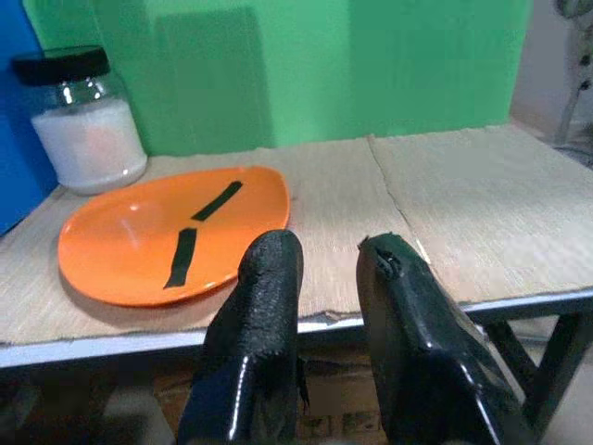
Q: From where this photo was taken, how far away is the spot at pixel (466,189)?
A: About 43.2 centimetres
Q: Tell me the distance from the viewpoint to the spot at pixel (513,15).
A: About 48.3 centimetres
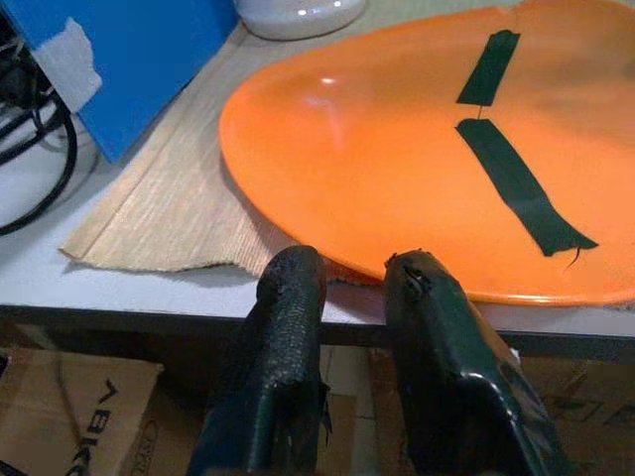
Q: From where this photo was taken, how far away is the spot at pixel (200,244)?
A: About 18.2 centimetres
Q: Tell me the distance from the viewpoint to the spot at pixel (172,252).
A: About 18.2 centimetres
